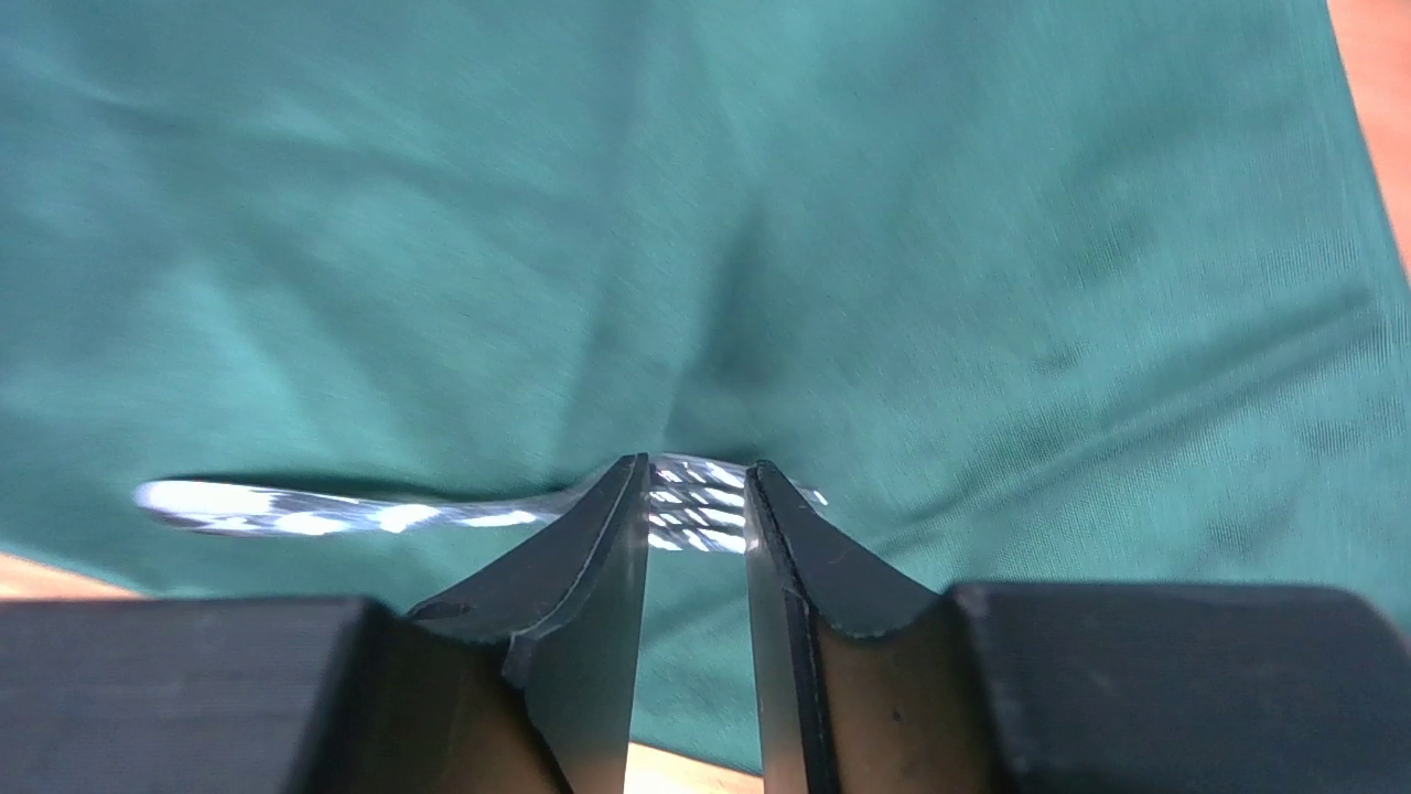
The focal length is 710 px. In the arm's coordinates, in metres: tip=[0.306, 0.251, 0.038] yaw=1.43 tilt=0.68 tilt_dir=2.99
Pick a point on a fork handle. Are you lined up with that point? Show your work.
Fork handle: pixel (315, 510)
Where the gripper would land if lowered vertically: (694, 448)
Gap right in the picture ~ -0.094 m
Gap up in the picture ~ -0.015 m
Picture right, in the arm's axes = (cos(yaw), sin(yaw)) = (cos(1.43), sin(1.43)) = (0.140, 0.990)
Picture up, in the arm's axes = (-sin(yaw), cos(yaw)) = (-0.990, 0.140)
Move = gap right * picture right + gap up * picture up = -0.094 * (0.140, 0.990) + (-0.015) * (-0.990, 0.140) = (0.002, -0.095) m
New position = tip + move = (0.306, 0.251) + (0.002, -0.095) = (0.308, 0.156) m
Length of the move = sqrt(0.002**2 + (-0.095)**2) = 0.095 m
Lined up (within 0.02 m)? 0.095 >= 0.02, so no
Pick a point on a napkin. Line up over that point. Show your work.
Napkin: pixel (994, 248)
Where the gripper would land if lowered vertically: (694, 448)
Gap right in the picture ~ 0.068 m
Gap up in the picture ~ 0.046 m
Picture right, in the arm's axes = (cos(yaw), sin(yaw)) = (cos(1.43), sin(1.43)) = (0.140, 0.990)
Picture up, in the arm's axes = (-sin(yaw), cos(yaw)) = (-0.990, 0.140)
Move = gap right * picture right + gap up * picture up = 0.068 * (0.140, 0.990) + 0.046 * (-0.990, 0.140) = (-0.036, 0.074) m
New position = tip + move = (0.306, 0.251) + (-0.036, 0.074) = (0.270, 0.325) m
Length of the move = sqrt((-0.036)**2 + 0.074**2) = 0.082 m
Lined up before the move (within 0.02 m)? 0.082 >= 0.02, so no
